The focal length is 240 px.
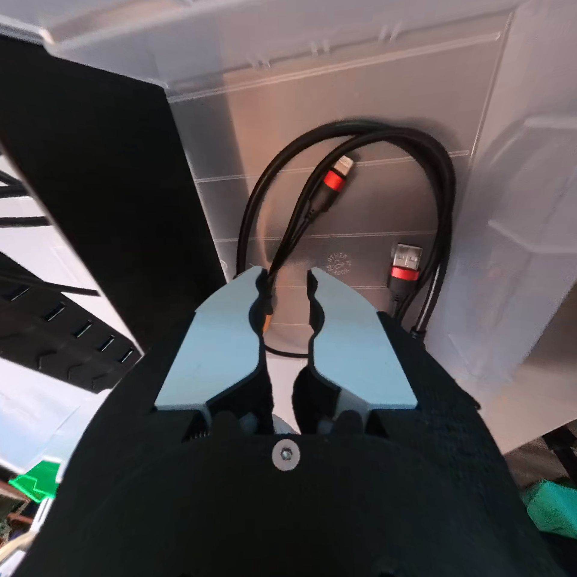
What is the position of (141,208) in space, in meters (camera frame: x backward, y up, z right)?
(-0.094, 0.031, -0.057)

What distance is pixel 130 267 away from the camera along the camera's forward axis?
0.292 feet

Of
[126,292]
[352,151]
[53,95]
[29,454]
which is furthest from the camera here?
[29,454]

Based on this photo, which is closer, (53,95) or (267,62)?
(53,95)

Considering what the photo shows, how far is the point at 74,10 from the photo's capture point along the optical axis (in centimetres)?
5.2

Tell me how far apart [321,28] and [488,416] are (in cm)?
27.9

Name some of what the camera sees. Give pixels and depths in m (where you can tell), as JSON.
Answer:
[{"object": "tall black block", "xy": [93, 187], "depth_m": 0.076}, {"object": "coiled black cable", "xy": [437, 187]}, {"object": "black hub", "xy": [78, 328], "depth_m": 0.170}, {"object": "red collar", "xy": [404, 274], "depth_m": 0.130}, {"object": "clear plastic bin", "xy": [515, 218]}]

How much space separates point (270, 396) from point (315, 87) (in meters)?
0.24

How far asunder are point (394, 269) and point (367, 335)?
0.208 ft

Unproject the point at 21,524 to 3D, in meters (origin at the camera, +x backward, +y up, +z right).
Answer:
(-2.539, -2.475, -2.800)

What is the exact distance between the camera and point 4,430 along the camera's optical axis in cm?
15.6

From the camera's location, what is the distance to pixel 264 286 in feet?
0.41

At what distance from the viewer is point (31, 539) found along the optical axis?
477mm

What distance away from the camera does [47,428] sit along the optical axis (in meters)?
0.18

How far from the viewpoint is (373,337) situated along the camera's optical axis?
0.08 metres

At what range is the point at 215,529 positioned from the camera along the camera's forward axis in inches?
1.58

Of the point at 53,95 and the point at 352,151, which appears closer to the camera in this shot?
the point at 53,95

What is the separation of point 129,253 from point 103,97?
0.05 m
